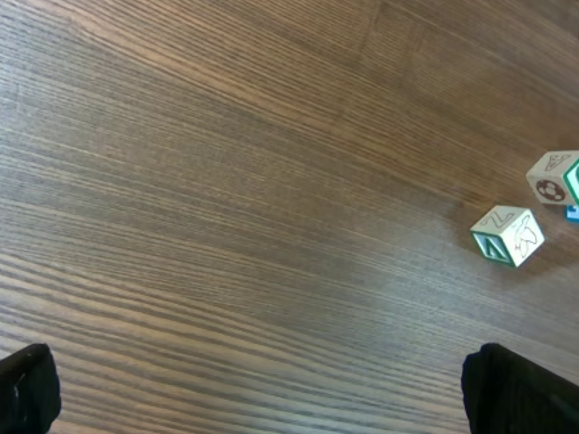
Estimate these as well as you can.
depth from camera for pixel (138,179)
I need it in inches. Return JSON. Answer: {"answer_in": 9.4}
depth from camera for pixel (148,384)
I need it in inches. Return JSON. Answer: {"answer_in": 10.0}
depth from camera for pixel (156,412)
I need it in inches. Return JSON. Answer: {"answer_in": 10.1}
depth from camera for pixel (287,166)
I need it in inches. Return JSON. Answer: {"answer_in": 10.7}
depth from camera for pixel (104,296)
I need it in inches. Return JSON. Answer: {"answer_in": 9.4}
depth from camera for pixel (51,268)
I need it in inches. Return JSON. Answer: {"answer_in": 9.0}
